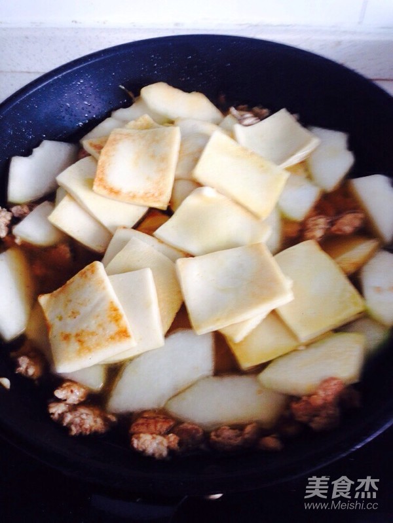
- depth of the cooked ground pork near (154, 444): 428 millimetres
- nearer the camera, point (144, 126) or the white melon chunk near (228, 402): The white melon chunk near (228, 402)
- point (8, 344) depth estimate: 478 millimetres
- the chiba tofu slice near (231, 287) depth from viewpoint: 444 millimetres
